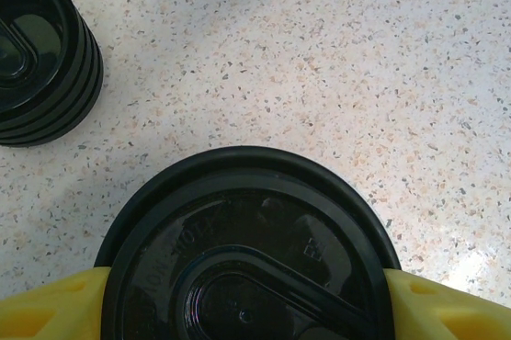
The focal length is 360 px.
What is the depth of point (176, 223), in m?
0.090
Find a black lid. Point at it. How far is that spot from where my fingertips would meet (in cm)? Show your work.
Where the fingertips would meet: at (245, 290), depth ≈ 9.3 cm
Black lid: at (245, 277), depth ≈ 8.7 cm
Ahead = object depth - fingertip depth = 8.7 - 9.3 = -0.6 cm
Right of the fingertips ≈ 0.0 cm
Down from the fingertips ≈ -0.6 cm
Distance = √(ahead² + right² + down²) = √((-0.6)² + 0.0² + (-0.6)²) = 0.8 cm
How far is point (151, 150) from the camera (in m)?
0.213
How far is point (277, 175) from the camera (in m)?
0.094
